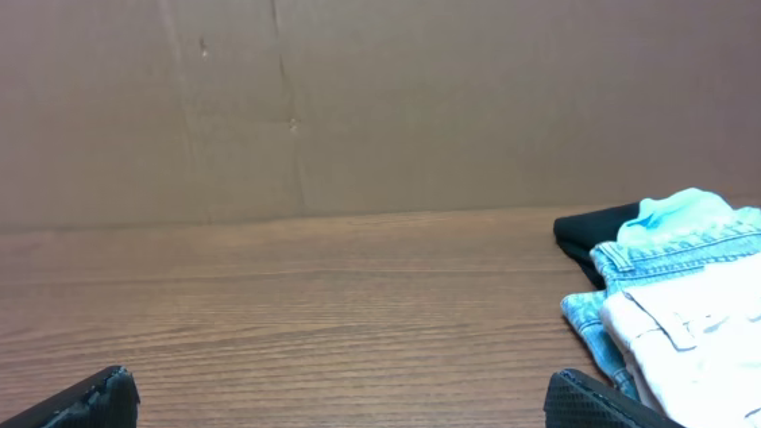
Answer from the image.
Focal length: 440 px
Input: Quick one: lateral offset from the jaws to the denim shorts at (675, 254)? In cm, please. Answer in JSON. Positive means right.
Output: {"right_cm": 28.0}
Input: how far ahead of the gripper tips is the denim shorts along its axis
In cm, please. Answer in JSON.
Output: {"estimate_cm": 25.3}
